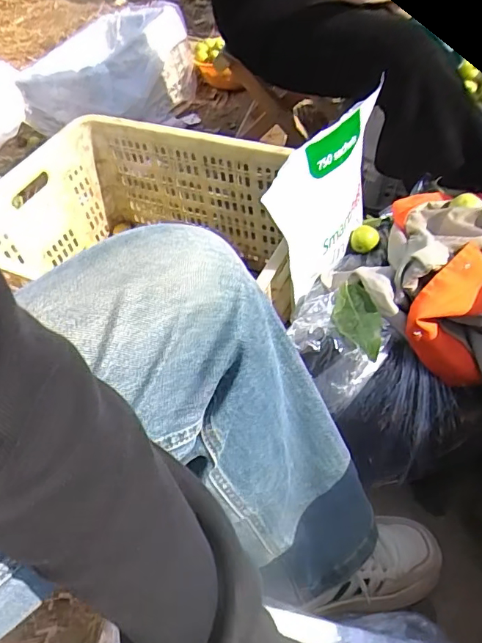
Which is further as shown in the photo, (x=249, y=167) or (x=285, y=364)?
(x=249, y=167)

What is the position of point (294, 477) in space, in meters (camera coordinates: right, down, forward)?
(0.050, 0.147, 0.459)

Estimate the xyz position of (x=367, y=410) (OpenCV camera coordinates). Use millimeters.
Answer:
(138, 97, 537)

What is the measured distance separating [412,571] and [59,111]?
1236 millimetres

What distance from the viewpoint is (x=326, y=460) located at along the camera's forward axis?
1.516 ft

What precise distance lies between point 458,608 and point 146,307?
597mm

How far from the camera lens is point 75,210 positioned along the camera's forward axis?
2.861 feet

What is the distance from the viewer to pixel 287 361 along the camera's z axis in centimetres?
41.8

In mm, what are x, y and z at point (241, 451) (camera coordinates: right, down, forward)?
(0, 99, 373)

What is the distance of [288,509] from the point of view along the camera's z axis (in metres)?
0.450

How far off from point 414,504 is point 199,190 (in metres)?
0.579

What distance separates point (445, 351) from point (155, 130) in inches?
21.81

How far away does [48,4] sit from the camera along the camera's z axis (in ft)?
7.015

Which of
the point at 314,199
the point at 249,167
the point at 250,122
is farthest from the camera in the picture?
the point at 250,122

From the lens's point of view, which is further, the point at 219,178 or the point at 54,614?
the point at 219,178

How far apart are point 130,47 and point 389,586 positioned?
1.303 meters

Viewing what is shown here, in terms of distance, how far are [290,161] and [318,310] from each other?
16.2cm

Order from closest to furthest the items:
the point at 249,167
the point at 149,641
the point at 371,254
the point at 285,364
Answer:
the point at 149,641 → the point at 285,364 → the point at 371,254 → the point at 249,167

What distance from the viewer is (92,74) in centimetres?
113.8

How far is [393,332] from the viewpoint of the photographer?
0.527 m

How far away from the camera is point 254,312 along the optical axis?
346mm

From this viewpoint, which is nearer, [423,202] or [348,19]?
[423,202]

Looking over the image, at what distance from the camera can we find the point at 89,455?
216mm
